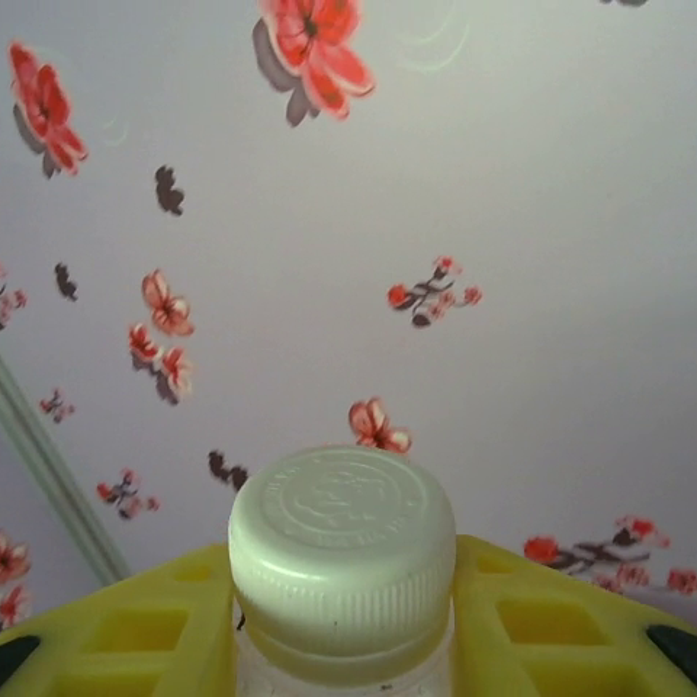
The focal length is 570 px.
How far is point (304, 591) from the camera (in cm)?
7.2
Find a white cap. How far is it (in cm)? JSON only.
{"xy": [344, 530], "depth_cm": 7.7}
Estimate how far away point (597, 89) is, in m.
0.309
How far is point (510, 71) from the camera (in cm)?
32.7
